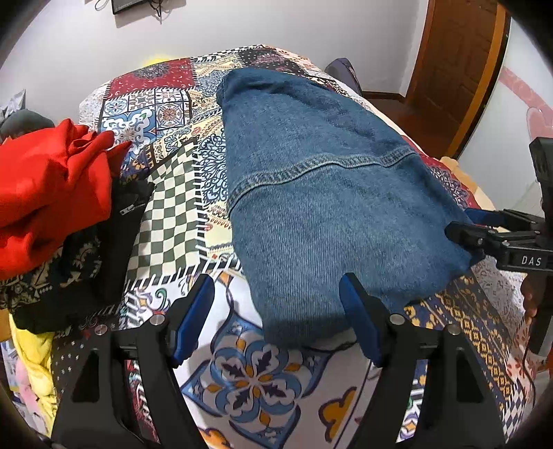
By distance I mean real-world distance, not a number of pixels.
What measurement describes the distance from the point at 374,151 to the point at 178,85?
49.9 cm

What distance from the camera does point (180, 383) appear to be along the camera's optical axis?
111mm

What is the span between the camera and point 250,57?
47.9 cm

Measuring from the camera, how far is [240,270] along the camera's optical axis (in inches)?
6.72

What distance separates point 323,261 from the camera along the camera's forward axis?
0.122 m

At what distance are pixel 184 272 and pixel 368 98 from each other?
1.981 metres

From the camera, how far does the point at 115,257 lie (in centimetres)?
16.2

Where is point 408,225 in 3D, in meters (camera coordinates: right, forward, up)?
(0.099, 0.139, -0.002)

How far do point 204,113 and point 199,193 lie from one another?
0.832 feet

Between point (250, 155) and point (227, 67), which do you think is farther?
point (227, 67)

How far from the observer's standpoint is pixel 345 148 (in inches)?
6.38

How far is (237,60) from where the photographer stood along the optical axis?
0.471 meters

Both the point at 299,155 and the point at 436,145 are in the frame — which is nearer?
the point at 299,155

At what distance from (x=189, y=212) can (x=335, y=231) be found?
0.514 ft

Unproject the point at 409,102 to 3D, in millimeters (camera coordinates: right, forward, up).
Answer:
(1253, 1479, 1141)

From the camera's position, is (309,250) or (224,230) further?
(224,230)

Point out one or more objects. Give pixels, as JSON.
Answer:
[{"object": "dark patterned clothes", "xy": [62, 273]}, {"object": "crumpled red cloth", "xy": [52, 183]}]

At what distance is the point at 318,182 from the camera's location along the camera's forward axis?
0.466 ft
